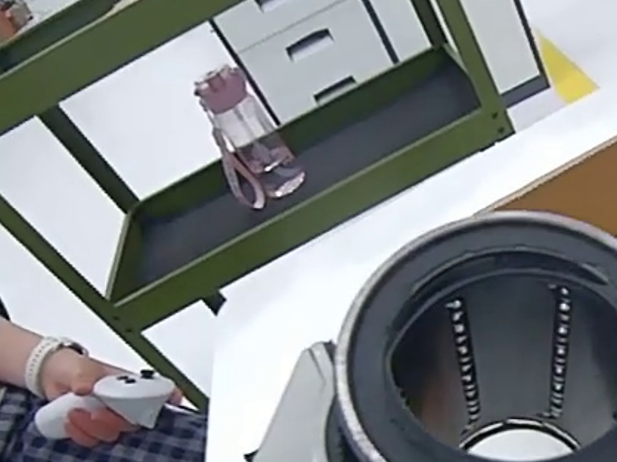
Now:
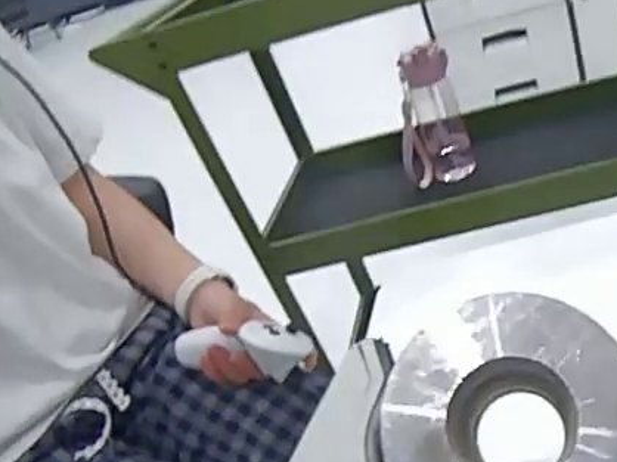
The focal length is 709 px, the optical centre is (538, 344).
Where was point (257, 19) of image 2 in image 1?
[33, 84]
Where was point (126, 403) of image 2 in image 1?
out of view
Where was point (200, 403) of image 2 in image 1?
out of view
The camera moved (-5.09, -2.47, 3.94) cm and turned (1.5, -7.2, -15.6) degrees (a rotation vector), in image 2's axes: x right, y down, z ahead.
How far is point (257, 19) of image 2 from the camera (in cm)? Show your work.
Match in image 1: (33, 84)
Lens distortion: too large to triangulate
Estimated depth ≈ 85.3 cm
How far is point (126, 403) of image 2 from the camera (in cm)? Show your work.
Match in image 1: out of view, so can't triangulate
Estimated depth ≈ 66.8 cm
